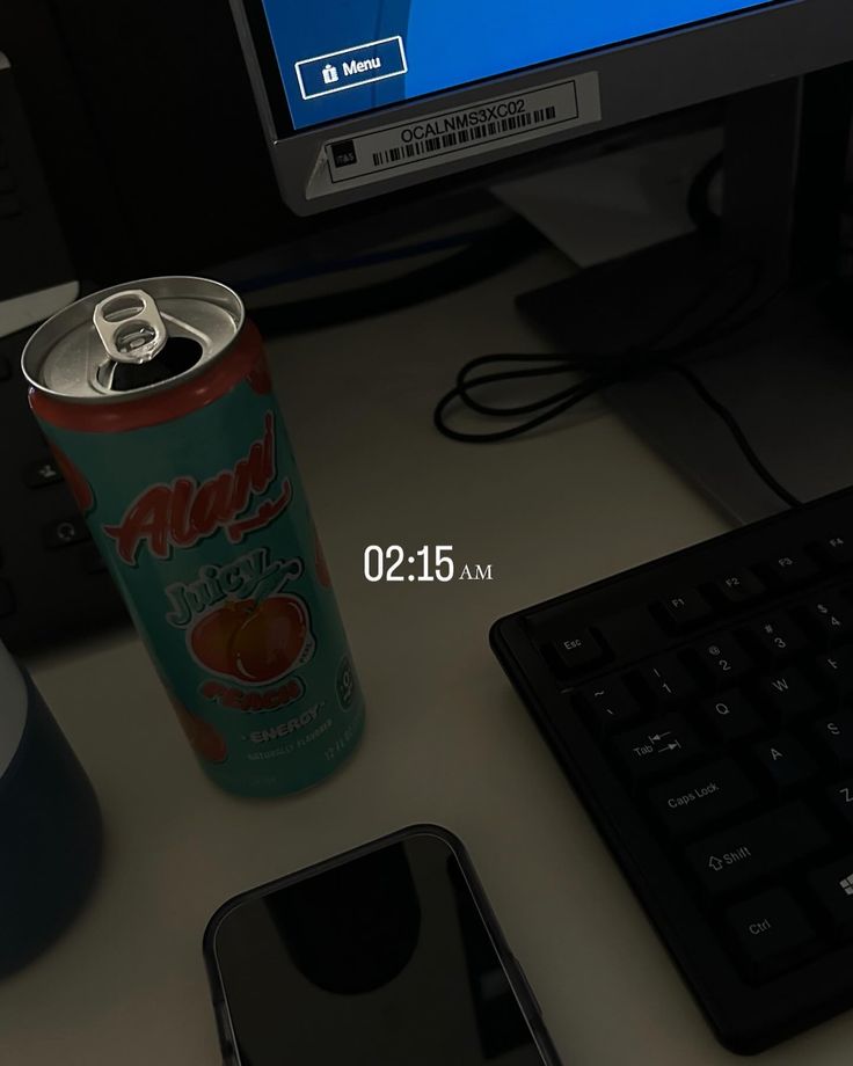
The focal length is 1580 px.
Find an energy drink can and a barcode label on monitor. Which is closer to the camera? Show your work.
Energy drink can: at (201, 524), depth ≈ 39.0 cm
Barcode label on monitor: at (460, 132), depth ≈ 47.5 cm
Compare the depths: 39.0 < 47.5
Closer: energy drink can
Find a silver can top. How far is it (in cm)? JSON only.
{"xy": [132, 340], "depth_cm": 39.1}
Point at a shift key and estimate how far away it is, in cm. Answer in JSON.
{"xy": [757, 848], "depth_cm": 39.5}
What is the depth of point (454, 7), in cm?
46.2
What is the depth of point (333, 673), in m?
0.441
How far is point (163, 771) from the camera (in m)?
0.469
